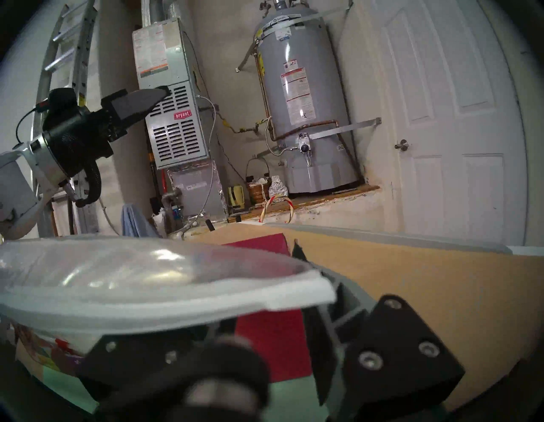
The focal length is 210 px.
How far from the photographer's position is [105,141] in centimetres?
22.8

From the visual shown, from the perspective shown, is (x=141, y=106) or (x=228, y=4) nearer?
(x=141, y=106)

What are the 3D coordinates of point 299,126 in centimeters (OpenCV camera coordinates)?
(22.2, -58.5, 149.3)

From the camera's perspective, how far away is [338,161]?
59.47 inches

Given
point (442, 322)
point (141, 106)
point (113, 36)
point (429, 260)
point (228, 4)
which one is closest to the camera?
point (442, 322)

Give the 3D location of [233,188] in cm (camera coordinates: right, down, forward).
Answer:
(-27.5, -13.5, 156.4)

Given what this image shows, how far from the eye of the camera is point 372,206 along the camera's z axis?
4.828 ft

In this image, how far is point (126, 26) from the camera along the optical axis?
4.898ft

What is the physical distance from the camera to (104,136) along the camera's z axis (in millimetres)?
223

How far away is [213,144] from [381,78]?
4.145 ft

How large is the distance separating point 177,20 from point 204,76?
0.785 metres

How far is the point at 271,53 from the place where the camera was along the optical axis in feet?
4.824

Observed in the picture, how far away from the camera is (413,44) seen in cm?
86.3

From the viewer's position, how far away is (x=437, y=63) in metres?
0.766

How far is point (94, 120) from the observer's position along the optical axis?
0.690 feet

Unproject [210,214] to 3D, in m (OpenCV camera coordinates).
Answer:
(-0.446, 0.061, 1.563)

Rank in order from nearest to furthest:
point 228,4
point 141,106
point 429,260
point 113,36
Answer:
point 429,260
point 141,106
point 113,36
point 228,4

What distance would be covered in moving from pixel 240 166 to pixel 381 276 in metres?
1.973

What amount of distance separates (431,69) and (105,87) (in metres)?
1.986

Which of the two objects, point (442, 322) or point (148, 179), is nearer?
point (442, 322)

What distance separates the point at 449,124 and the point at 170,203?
177.0cm

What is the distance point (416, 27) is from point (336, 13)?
87.7 centimetres

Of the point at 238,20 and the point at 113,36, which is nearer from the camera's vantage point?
the point at 113,36
